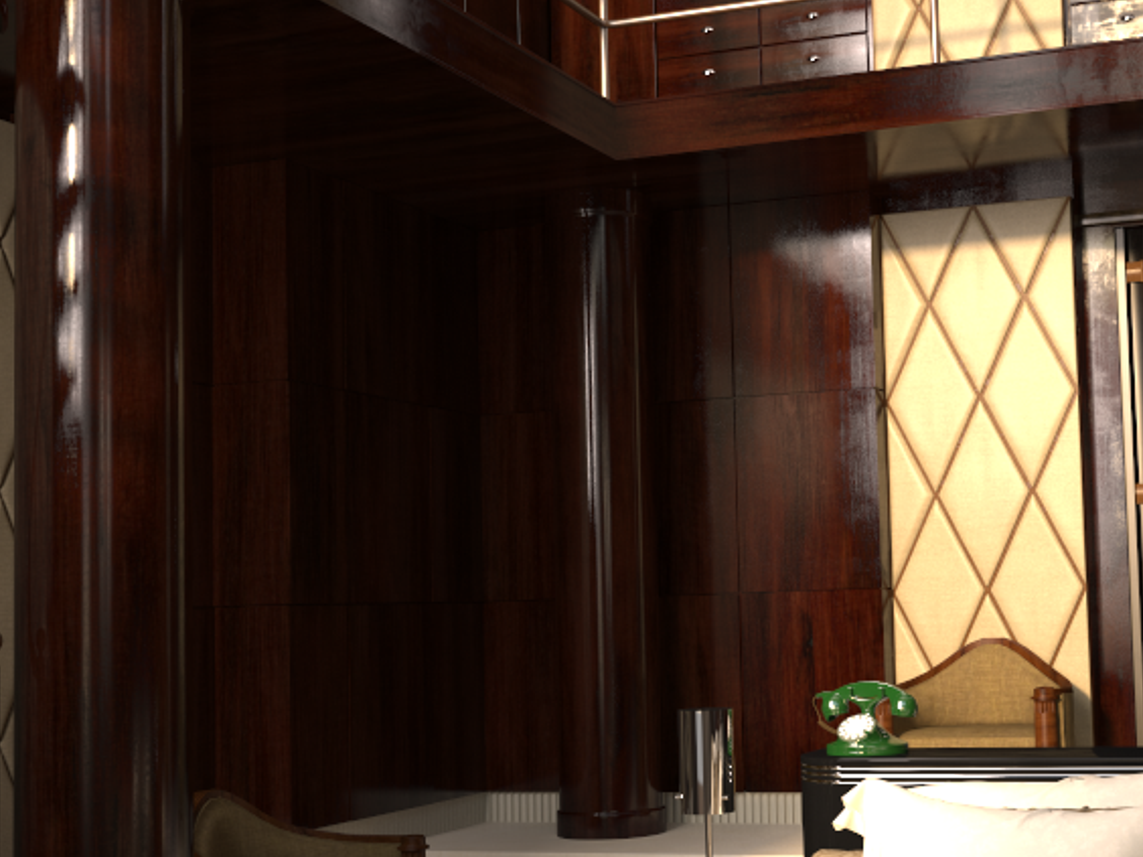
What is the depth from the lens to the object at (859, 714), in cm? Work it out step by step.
Opposite edges: (814, 707), (917, 707)
Actual size across the view ≈ 19.1 cm
Apparent size = 917 - 814 = 103 px
Focal length ≈ 1800 px
Depth = focal length * actual size / apparent size = 1800 * 19.1 / 103 = 333.8 cm
